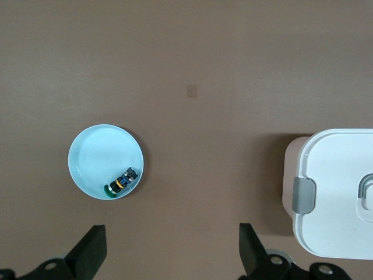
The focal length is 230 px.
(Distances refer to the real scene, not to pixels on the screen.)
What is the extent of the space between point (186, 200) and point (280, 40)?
0.443 meters

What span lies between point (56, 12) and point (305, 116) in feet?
2.098

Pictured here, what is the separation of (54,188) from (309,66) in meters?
0.696

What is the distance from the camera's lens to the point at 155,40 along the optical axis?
52.8 cm

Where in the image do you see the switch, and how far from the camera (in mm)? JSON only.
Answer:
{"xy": [121, 184], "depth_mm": 527}

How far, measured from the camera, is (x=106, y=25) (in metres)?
0.529

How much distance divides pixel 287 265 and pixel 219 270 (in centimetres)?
55.8

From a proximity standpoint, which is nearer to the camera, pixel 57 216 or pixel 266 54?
pixel 266 54

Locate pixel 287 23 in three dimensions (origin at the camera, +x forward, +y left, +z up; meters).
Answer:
(0.515, -0.230, 0.272)

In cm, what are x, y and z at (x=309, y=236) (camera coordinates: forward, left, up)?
(40.9, -22.2, -17.2)

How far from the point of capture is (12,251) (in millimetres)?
597

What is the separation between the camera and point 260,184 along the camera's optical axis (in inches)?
21.91

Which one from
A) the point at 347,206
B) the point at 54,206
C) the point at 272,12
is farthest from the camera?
the point at 54,206

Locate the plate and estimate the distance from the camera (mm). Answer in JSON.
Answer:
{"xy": [106, 161], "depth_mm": 561}

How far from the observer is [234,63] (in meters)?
0.528

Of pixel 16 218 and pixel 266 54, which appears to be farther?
pixel 16 218

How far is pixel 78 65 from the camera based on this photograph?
54.0cm

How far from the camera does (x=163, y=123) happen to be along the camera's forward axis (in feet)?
1.798

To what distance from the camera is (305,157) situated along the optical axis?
1.305ft
